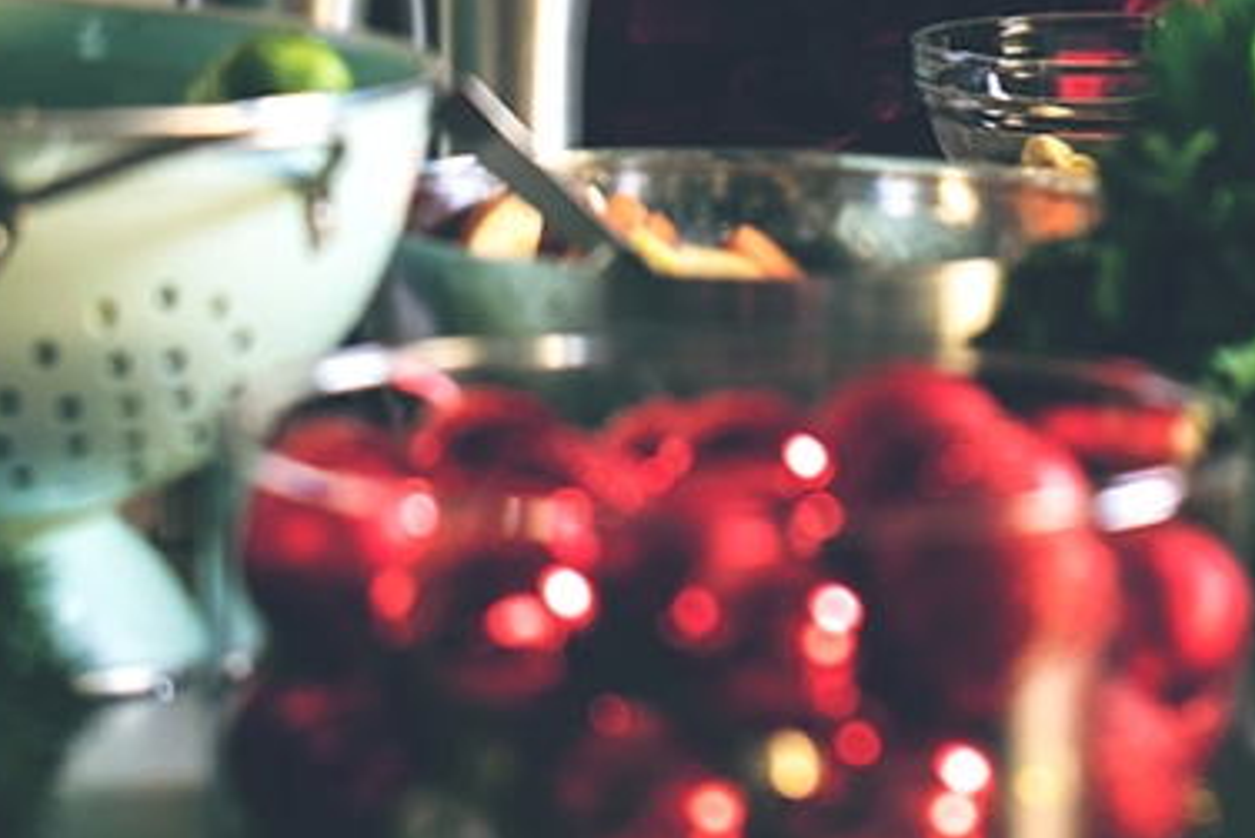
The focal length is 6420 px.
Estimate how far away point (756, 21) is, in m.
2.409
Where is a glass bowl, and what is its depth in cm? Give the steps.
Position in the image: (722, 652)
Edges: (248, 659), (1246, 636)
Span in the image = sqrt((1246 - 248)^2 + (659 - 636)^2) = 998 px
Actual span ≈ 21.8 cm
Depth = focal length * actual span / span in the image = 6420 * 21.8 / 998 = 140.2 cm
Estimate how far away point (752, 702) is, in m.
1.381
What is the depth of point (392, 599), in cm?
139.3
